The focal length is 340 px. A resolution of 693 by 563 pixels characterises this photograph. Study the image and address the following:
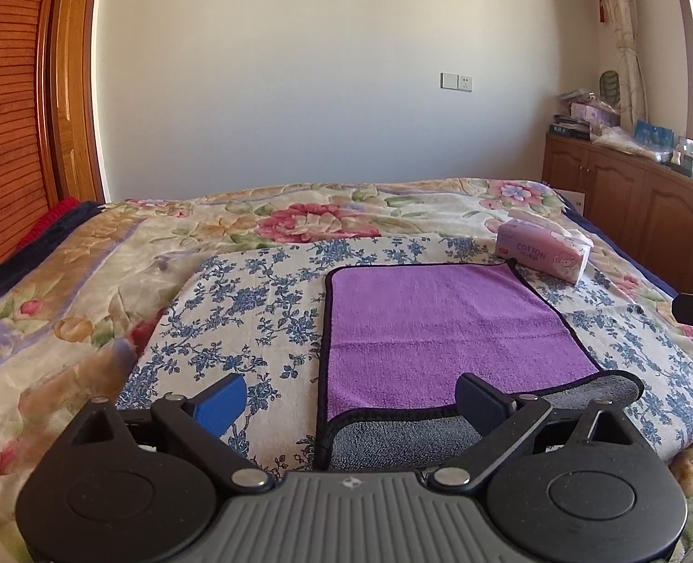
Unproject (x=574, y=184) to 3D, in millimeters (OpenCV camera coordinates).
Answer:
(1170, -519, 1436)

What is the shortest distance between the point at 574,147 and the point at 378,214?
1349 mm

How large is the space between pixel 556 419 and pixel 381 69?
174.0 centimetres

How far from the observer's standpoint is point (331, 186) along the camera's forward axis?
3.133ft

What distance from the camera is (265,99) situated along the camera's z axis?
1.472 m

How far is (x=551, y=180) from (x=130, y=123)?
233.8 centimetres

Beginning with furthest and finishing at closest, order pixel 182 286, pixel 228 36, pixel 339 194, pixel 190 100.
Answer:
1. pixel 190 100
2. pixel 228 36
3. pixel 339 194
4. pixel 182 286

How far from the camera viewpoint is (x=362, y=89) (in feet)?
4.875

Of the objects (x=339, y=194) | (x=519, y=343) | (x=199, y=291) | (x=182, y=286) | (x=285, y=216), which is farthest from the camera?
(x=339, y=194)

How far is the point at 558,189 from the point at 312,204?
148.5 cm

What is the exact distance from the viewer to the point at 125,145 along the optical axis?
4.839 ft

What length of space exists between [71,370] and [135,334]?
106 mm

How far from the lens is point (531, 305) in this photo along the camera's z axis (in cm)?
39.3

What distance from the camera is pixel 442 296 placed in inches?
16.51

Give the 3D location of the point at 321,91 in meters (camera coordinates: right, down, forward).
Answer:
(-0.122, -0.924, 1.477)

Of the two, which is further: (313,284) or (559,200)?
(559,200)

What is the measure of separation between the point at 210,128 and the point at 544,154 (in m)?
1.839

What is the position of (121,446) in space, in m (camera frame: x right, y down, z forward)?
(-0.053, 0.038, 0.060)

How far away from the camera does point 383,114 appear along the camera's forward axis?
61.17 inches

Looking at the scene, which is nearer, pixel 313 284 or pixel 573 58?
pixel 313 284

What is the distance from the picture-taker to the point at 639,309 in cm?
37.7

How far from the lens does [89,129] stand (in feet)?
4.301

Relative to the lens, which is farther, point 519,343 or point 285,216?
point 285,216
